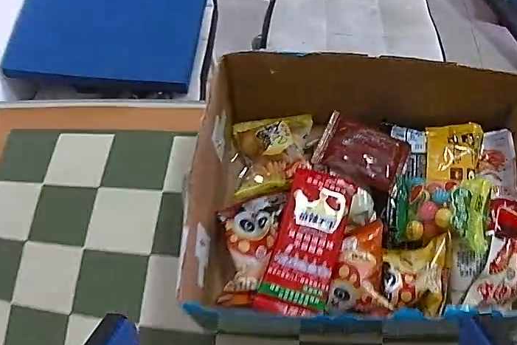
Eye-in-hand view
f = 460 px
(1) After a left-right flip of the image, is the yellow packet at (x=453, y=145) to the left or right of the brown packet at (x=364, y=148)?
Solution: left
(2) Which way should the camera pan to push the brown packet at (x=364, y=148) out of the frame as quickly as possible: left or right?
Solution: left
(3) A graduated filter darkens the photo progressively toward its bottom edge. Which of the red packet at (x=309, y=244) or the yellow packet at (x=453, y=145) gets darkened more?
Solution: the red packet
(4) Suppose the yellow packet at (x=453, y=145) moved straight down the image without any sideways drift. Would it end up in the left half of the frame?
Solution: no
